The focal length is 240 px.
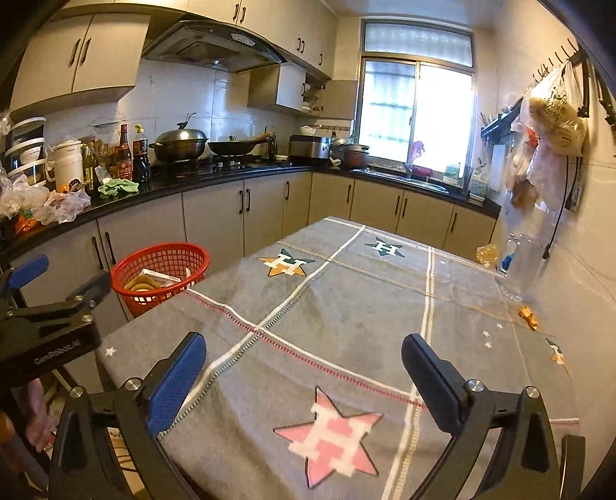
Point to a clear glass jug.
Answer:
(520, 269)

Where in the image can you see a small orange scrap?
(528, 317)

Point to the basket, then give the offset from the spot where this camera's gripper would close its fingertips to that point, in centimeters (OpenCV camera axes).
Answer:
[162, 277], offset (-28.9, -1.2, 29.0)

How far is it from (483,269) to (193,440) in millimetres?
724

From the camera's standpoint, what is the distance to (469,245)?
1338 millimetres

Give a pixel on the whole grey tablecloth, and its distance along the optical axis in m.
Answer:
[347,308], 0.347 m

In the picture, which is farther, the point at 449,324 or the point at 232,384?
the point at 449,324

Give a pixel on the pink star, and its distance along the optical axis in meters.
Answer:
[327, 439], 0.170 meters

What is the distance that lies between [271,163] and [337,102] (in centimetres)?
106.3

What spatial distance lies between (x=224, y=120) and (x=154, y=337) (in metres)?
1.737

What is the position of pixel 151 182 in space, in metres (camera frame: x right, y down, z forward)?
(-0.685, -0.376, 0.853)

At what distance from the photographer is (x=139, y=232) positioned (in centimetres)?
74.2

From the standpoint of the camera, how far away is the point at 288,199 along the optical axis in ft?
5.292

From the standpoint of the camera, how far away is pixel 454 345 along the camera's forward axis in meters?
0.282

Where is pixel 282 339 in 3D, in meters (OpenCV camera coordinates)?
(-0.025, 0.090, 0.279)

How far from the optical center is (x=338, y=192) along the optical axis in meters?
1.715

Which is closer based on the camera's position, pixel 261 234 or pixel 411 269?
pixel 411 269

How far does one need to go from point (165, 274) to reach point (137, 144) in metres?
0.750

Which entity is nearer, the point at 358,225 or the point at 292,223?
the point at 358,225

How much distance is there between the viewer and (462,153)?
62.35 inches

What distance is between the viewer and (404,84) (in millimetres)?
1622

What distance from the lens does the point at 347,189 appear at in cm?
166.5
